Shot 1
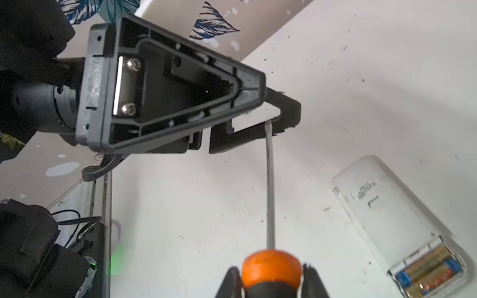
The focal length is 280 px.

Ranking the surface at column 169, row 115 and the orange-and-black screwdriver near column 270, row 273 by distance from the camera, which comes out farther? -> The surface at column 169, row 115 is farther.
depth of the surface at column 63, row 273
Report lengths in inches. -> About 16.5 in.
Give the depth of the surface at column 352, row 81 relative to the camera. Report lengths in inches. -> Looks like 15.7 in.
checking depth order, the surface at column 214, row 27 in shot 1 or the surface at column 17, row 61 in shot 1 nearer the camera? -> the surface at column 17, row 61 in shot 1
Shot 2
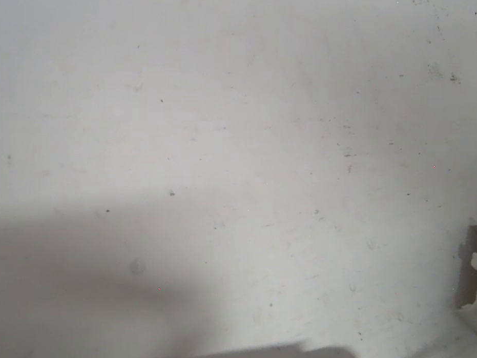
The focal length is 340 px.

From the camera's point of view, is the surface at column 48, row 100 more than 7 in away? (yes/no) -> No
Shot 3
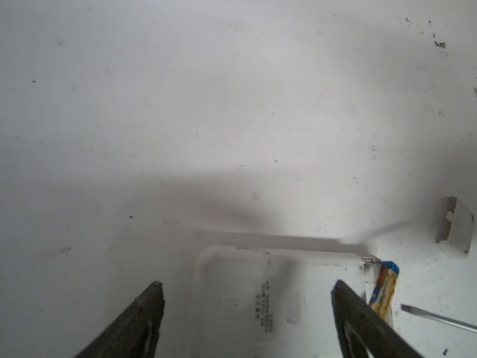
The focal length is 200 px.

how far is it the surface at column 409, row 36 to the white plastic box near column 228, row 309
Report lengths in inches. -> I get 13.6 in.
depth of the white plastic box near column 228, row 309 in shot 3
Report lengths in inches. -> Maybe 4.0 in.
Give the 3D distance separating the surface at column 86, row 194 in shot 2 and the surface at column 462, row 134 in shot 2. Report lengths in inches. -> Around 9.5 in.
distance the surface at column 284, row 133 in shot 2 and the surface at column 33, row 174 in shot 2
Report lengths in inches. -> About 4.3 in, straight-line.
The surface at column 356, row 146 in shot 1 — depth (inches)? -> Close to 13.0 in.
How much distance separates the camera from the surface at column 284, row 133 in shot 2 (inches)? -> The camera is 6.5 in from the surface at column 284, row 133 in shot 2.
